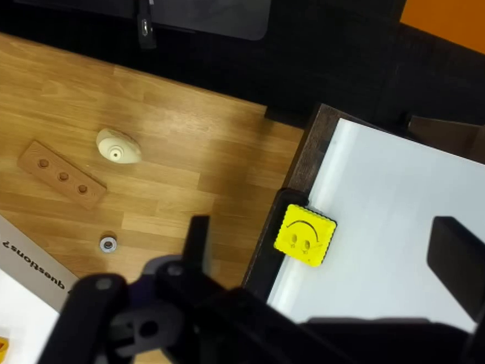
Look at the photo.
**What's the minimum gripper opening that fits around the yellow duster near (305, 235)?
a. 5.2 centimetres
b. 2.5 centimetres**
a.

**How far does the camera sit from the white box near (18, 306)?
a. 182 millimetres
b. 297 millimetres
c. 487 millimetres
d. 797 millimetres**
c.

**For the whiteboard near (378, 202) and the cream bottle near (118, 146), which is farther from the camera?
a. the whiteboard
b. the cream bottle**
b.

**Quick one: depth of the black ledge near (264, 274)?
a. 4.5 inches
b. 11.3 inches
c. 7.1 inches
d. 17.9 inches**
d.

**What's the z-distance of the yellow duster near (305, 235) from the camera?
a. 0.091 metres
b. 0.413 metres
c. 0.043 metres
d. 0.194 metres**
b.

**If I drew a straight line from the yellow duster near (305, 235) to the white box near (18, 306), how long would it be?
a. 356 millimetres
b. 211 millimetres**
a.

